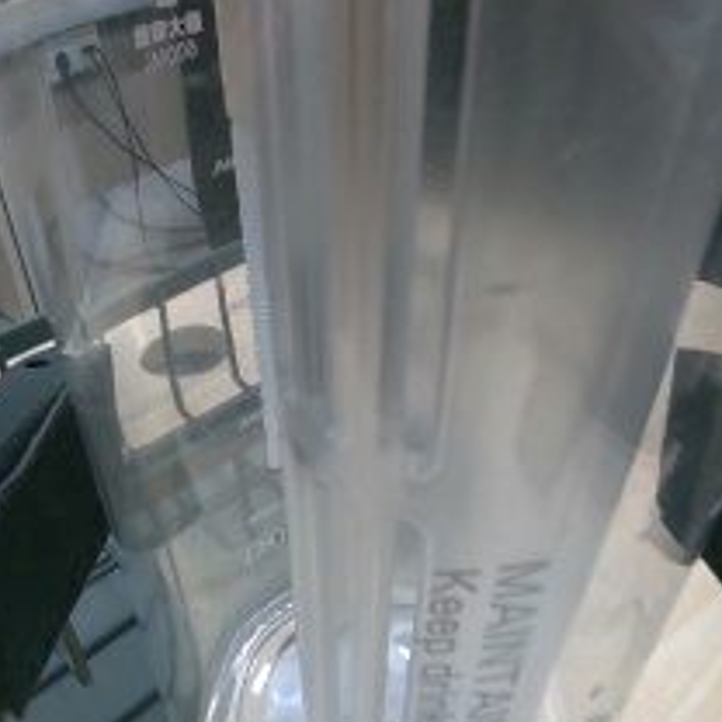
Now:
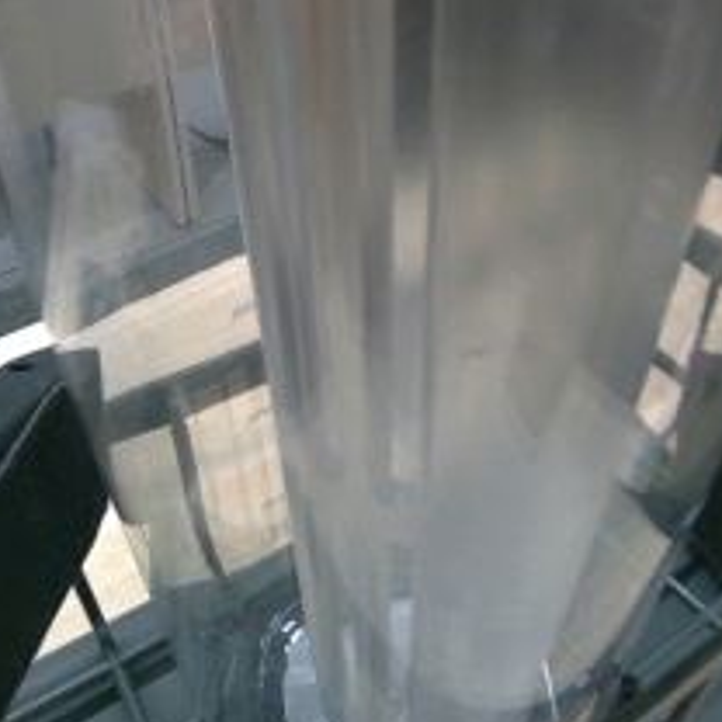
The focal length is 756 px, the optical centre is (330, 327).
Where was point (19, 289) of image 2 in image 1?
out of view
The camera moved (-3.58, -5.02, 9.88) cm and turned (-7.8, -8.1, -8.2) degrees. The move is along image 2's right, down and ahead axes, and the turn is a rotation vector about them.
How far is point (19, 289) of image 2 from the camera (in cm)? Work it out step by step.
Same point in image 1: out of view, so can't triangulate
Estimated depth: about 152.2 cm
